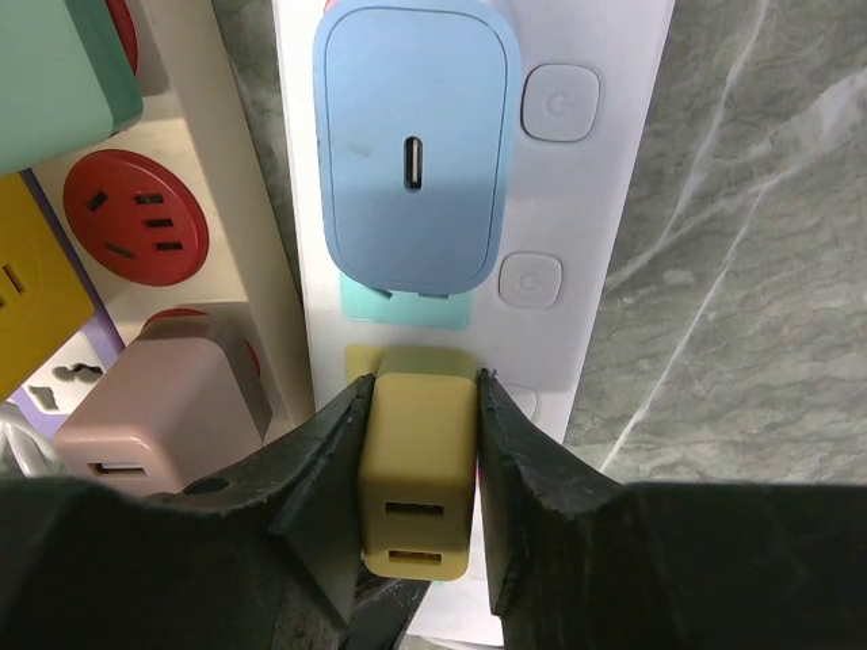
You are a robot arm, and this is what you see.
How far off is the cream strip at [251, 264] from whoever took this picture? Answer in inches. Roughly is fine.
About 6 inches.
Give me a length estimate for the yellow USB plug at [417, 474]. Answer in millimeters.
About 57 millimeters.
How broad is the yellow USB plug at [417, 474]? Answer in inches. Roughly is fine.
About 1 inch.
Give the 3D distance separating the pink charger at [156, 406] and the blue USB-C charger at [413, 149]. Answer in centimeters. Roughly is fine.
About 8 centimeters.
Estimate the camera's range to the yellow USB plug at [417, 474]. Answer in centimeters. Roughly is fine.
About 11 centimeters.
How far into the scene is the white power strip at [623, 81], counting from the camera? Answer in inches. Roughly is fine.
About 4 inches.
